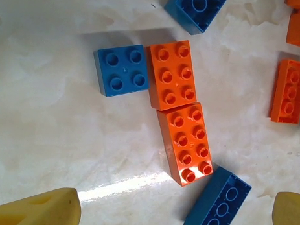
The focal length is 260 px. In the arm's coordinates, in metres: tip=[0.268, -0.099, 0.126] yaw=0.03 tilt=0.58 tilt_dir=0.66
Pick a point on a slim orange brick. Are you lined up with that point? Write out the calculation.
Slim orange brick: at (289, 90)
Going straight down, the gripper lands at: (107, 138)
Offset right in the image ≈ 0.185 m
Offset up in the image ≈ 0.033 m
Image right, in the arm's axes = (cos(yaw), sin(yaw)) = (cos(0.03), sin(0.03)) = (1.000, 0.030)
Image up, in the arm's axes = (-sin(yaw), cos(yaw)) = (-0.030, 1.000)
Move = offset right × image right + offset up × image up = 0.185 × (1.000, 0.030) + 0.033 × (-0.030, 1.000) = (0.184, 0.039) m
Target = tip + move = (0.268, -0.099) + (0.184, 0.039) = (0.452, -0.060) m
Distance to move = √(0.184² + 0.039²) = 0.188 m
Lined up (within 0.02 m)? 0.188 ≥ 0.02, so no
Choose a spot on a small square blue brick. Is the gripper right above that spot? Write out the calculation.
Small square blue brick: at (122, 70)
Going straight down, the gripper lands at: (107, 138)
Offset right in the image ≈ 0.008 m
Offset up in the image ≈ 0.051 m
Image right, in the arm's axes = (cos(yaw), sin(yaw)) = (cos(0.03), sin(0.03)) = (1.000, 0.030)
Image up, in the arm's axes = (-sin(yaw), cos(yaw)) = (-0.030, 1.000)
Move = offset right × image right + offset up × image up = 0.008 × (1.000, 0.030) + 0.051 × (-0.030, 1.000) = (0.006, 0.051) m
Target = tip + move = (0.268, -0.099) + (0.006, 0.051) = (0.274, -0.048) m
Distance to move = √(0.006² + 0.051²) = 0.051 m
Lined up (within 0.02 m)? 0.051 ≥ 0.02, so no
